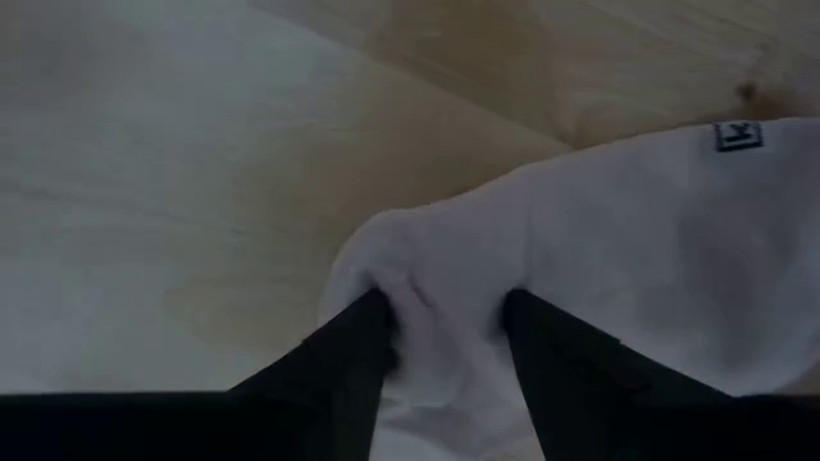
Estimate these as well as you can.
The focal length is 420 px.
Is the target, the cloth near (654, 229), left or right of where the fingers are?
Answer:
right
